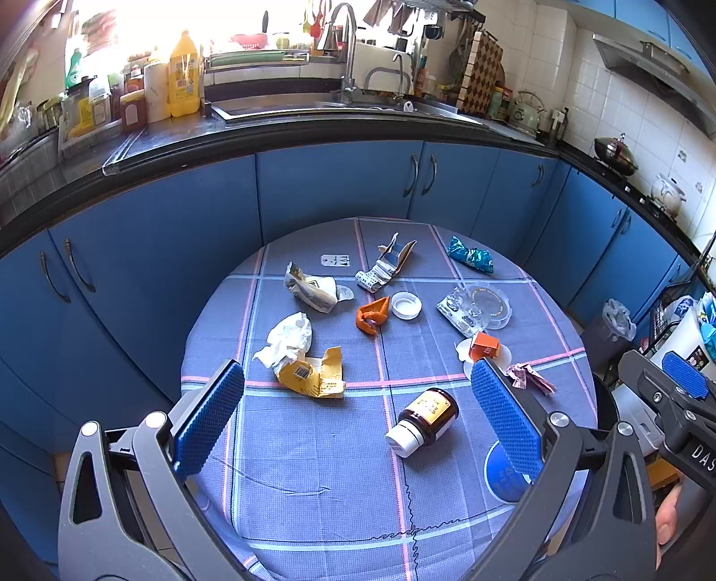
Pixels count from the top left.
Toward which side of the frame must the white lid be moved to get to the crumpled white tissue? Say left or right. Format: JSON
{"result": "left"}

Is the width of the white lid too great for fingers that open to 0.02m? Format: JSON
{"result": true}

